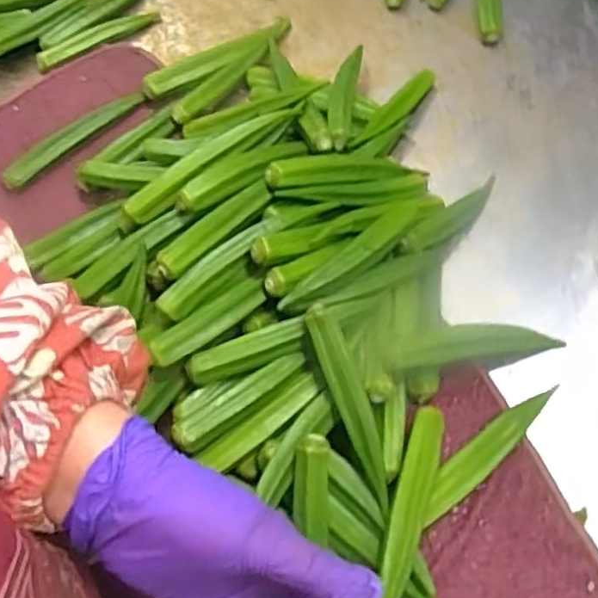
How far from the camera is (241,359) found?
1.463 feet

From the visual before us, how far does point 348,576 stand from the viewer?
0.291 meters

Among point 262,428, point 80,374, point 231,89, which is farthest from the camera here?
point 231,89

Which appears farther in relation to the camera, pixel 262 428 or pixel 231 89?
pixel 231 89

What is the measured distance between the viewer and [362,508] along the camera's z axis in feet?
1.412

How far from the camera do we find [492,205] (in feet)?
1.820

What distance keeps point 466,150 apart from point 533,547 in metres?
0.335

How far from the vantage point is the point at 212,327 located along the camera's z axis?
1.444 feet

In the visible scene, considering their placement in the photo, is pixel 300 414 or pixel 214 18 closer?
pixel 300 414

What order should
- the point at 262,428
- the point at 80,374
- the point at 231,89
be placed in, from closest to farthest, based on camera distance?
the point at 80,374 → the point at 262,428 → the point at 231,89

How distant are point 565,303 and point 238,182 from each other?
0.903ft

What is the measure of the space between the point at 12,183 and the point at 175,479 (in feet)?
1.213

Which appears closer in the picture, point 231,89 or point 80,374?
point 80,374

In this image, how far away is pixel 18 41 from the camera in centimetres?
62.8

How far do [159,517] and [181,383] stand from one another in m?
0.166

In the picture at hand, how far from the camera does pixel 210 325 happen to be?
1.443ft

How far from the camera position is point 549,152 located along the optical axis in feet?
1.899

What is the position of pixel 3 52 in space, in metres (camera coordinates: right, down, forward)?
(-0.280, -0.236, 0.626)

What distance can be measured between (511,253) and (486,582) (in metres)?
0.247

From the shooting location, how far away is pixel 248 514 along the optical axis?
0.299m

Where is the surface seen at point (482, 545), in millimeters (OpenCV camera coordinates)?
(122, 162, 444)

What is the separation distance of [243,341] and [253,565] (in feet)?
0.576

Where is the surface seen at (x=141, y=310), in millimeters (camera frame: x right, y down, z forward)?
(-110, 6, 476)
